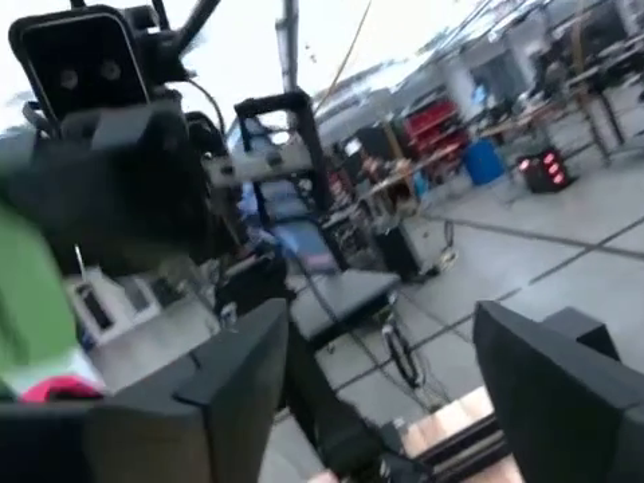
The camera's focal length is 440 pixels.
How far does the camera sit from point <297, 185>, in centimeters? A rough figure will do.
20 cm
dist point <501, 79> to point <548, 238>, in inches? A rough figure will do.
104 in
